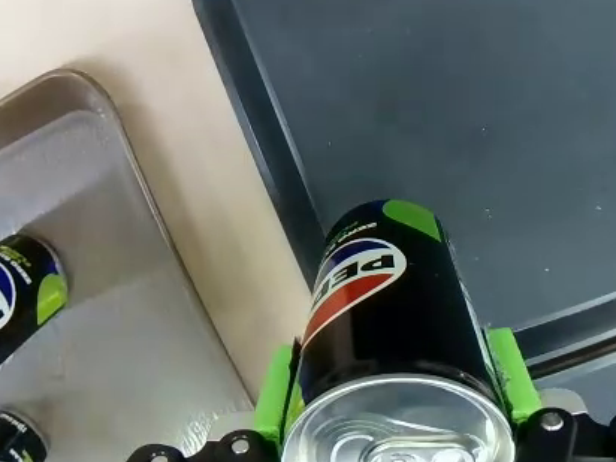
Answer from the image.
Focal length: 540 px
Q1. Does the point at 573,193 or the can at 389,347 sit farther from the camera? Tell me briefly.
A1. I think the point at 573,193.

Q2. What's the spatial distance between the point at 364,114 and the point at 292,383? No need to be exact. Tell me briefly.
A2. It comes to 14 cm.

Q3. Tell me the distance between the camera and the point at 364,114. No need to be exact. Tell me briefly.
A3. About 23 cm.

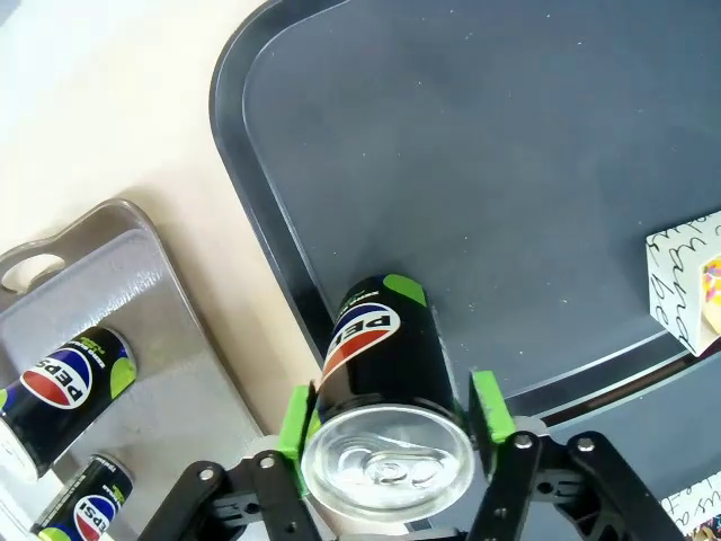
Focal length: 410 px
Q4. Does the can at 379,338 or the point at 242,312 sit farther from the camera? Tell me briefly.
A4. I think the point at 242,312.

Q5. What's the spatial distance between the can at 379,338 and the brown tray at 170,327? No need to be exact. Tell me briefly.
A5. It comes to 17 cm.

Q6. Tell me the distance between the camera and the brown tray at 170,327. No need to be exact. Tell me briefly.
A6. About 24 cm.

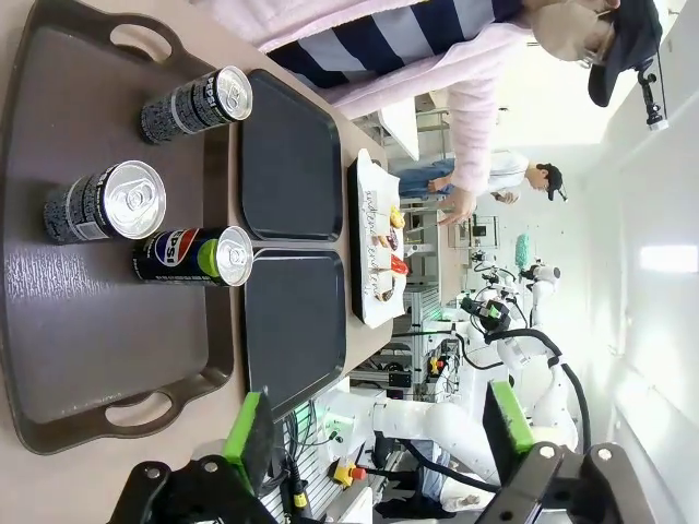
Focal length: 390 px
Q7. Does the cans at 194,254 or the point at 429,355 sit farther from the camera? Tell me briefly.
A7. I think the point at 429,355.

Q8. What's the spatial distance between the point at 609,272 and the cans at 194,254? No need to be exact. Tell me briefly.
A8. It comes to 436 cm.

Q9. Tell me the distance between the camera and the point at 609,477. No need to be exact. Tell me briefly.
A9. About 7 cm.

